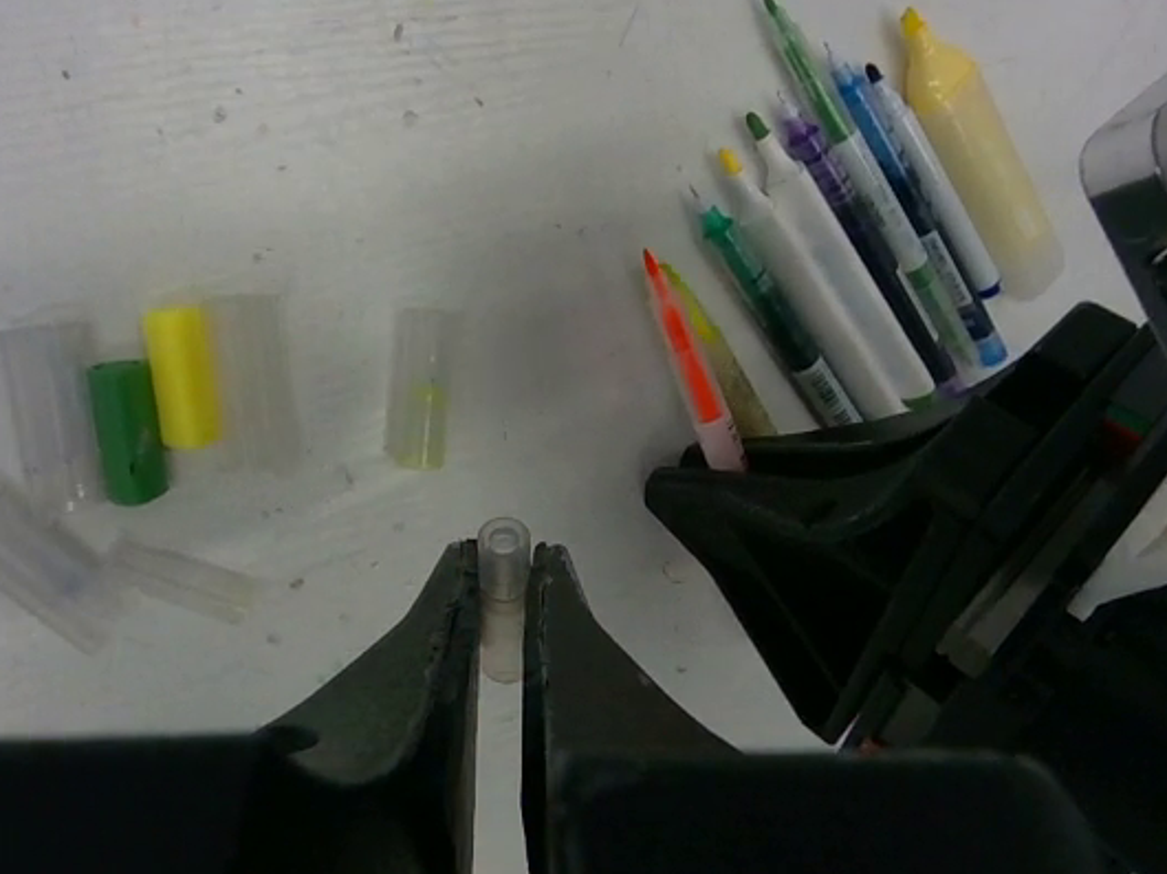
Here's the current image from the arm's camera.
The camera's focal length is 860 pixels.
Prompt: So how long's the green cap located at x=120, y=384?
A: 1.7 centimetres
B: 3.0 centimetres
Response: B

